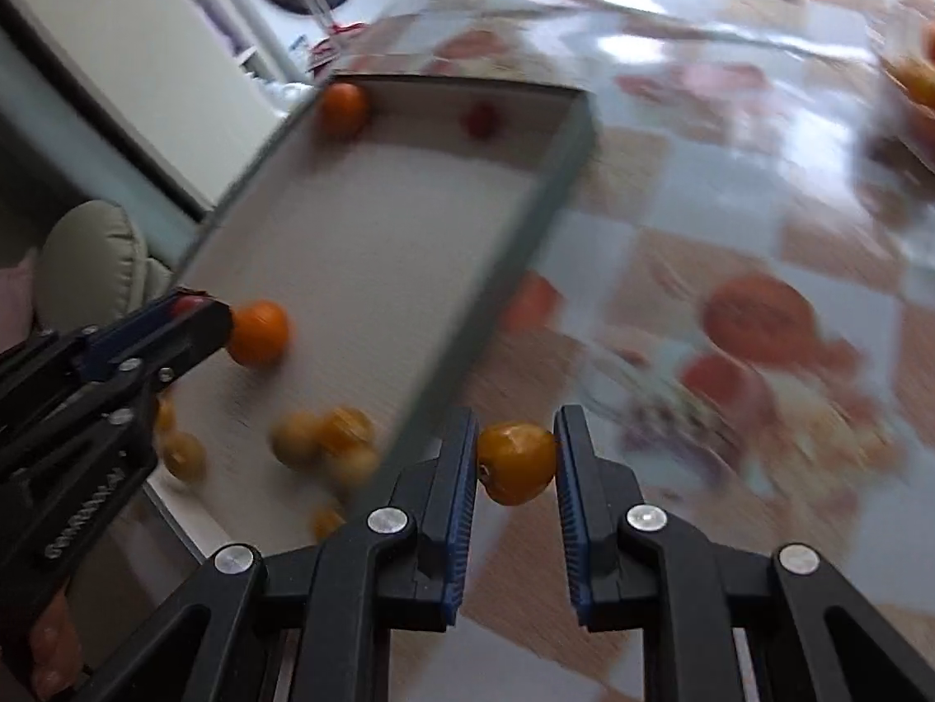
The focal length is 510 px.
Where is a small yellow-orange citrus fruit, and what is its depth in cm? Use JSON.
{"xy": [518, 462], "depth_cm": 10.6}
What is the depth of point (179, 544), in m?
0.21
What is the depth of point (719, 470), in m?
0.17
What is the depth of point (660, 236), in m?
0.23
